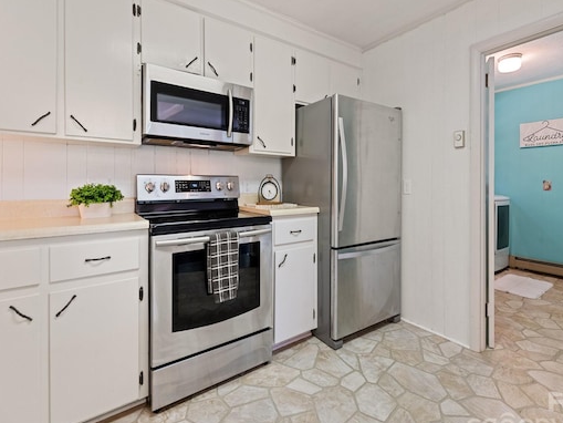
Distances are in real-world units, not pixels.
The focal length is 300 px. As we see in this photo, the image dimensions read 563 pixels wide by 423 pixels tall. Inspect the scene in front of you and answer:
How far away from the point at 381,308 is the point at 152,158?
2117mm

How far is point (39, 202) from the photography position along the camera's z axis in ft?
6.30

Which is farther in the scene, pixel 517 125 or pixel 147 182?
pixel 517 125

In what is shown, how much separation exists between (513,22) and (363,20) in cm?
108

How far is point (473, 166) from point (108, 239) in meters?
2.32

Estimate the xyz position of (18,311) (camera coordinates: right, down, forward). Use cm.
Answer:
(-111, 42, 144)

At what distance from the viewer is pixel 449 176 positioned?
87.9 inches

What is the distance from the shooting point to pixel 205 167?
243cm

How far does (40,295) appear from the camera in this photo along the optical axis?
1.47m

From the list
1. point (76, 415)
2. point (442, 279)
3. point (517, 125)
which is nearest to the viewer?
point (76, 415)

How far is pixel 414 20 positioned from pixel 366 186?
1.44 meters

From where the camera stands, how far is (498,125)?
4.15 m

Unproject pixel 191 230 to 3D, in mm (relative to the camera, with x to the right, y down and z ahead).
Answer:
(-484, 99, 1745)

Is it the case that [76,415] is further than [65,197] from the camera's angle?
No

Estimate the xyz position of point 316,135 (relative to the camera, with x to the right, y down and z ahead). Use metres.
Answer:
(0.28, -0.59, 2.32)

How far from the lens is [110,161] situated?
2102 millimetres

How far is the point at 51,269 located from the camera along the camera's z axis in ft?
4.85

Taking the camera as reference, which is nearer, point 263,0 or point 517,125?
point 263,0

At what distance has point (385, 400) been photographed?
173 cm

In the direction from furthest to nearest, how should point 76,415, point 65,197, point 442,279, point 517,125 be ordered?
point 517,125 → point 442,279 → point 65,197 → point 76,415

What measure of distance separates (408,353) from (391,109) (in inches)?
74.2

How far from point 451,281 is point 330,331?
1.01 metres

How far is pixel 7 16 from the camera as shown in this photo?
5.12 ft
